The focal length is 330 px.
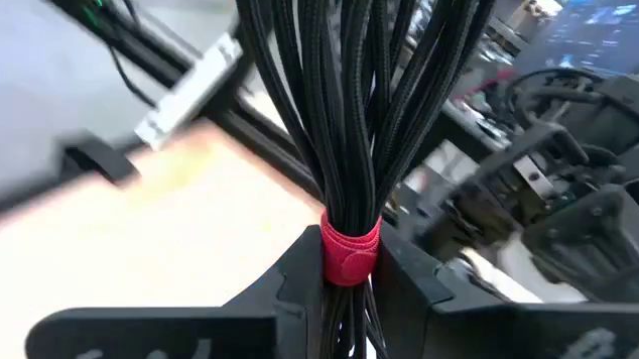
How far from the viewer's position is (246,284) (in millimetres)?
277

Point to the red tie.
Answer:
(349,249)

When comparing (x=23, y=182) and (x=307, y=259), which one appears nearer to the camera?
(x=307, y=259)

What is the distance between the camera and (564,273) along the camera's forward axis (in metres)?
0.19

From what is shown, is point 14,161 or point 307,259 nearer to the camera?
point 307,259

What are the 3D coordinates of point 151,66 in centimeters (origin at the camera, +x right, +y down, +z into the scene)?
(-21.4, -14.5, 41.3)

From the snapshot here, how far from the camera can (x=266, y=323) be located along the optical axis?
1.37 inches

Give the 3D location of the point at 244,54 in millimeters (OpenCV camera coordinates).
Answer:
(-86, -143, 373)

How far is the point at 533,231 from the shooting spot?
203 millimetres

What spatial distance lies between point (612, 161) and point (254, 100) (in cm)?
42.5

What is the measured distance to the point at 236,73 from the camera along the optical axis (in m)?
0.38

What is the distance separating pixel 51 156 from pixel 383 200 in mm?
292

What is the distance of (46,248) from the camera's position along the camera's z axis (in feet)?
0.69

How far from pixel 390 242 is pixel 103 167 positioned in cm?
27.2

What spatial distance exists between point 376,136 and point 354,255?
0.03 m

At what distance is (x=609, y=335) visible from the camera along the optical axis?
1.40 inches

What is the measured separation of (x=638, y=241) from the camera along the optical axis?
17.0 cm

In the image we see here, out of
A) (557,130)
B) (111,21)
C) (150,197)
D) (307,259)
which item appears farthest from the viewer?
(111,21)
